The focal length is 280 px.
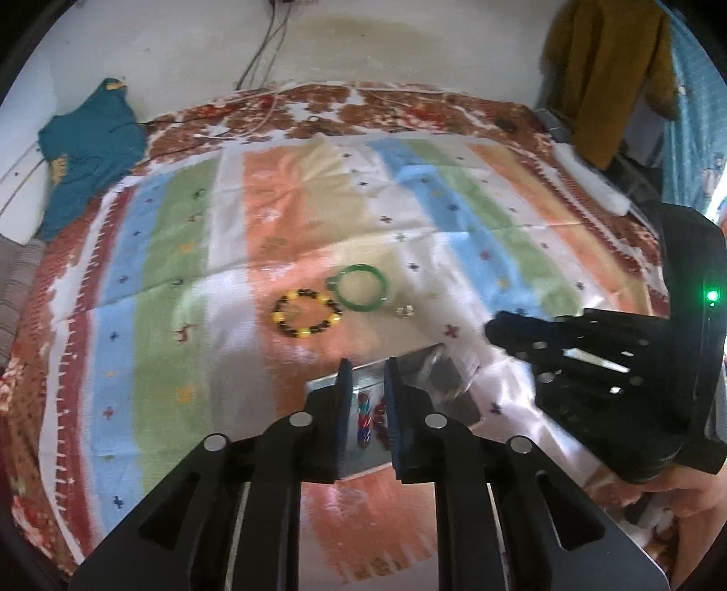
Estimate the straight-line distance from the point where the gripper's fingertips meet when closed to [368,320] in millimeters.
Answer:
219

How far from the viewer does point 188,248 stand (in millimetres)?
373

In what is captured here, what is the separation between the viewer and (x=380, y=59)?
740mm

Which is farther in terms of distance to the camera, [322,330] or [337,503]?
[322,330]

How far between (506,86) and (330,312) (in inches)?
51.77

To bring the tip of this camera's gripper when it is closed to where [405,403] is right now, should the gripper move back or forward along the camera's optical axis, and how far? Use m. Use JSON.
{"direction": "back", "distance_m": 0.044}

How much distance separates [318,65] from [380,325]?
3.103ft

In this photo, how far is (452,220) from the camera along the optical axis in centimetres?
47.7

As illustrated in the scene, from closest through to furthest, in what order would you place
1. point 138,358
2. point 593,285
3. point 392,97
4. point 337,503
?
point 337,503, point 138,358, point 593,285, point 392,97

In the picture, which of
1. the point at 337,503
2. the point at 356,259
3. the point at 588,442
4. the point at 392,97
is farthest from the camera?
the point at 392,97

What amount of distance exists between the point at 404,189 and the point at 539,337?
452 millimetres

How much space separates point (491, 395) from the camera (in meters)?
0.288

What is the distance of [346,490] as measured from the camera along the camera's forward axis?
22.4 centimetres

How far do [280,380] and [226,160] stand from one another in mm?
532

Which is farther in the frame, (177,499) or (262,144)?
(262,144)

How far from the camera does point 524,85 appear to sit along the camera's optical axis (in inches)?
34.38

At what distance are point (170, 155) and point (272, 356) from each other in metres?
0.683

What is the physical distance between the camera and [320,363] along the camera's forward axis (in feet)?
1.013

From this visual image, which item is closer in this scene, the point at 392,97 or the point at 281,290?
the point at 281,290

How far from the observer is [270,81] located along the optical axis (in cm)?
70.8

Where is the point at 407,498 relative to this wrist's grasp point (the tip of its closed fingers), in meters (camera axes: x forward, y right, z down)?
(0.090, 0.039, 0.158)

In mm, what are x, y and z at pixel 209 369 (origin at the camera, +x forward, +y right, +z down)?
(274, -180, 79)

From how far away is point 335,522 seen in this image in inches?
7.85

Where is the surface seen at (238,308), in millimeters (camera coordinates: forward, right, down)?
(326, -164, 11)

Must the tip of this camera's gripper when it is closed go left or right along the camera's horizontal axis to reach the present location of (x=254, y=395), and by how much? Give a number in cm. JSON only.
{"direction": "left", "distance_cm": 12.1}

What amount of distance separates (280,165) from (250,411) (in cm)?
49.4

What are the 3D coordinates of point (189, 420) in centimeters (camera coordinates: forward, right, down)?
(23.5, -19.3, 13.0)
